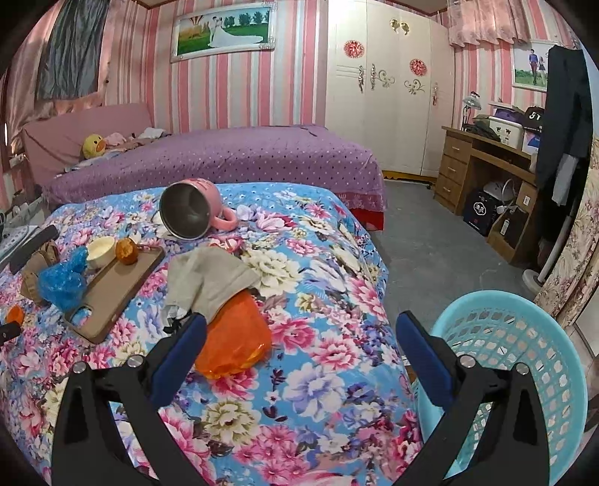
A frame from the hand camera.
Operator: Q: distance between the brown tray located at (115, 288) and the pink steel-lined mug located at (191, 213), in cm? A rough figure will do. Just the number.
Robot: 15
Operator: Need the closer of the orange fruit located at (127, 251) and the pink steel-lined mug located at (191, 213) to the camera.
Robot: orange fruit
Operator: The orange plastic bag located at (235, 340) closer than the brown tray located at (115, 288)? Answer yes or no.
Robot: yes
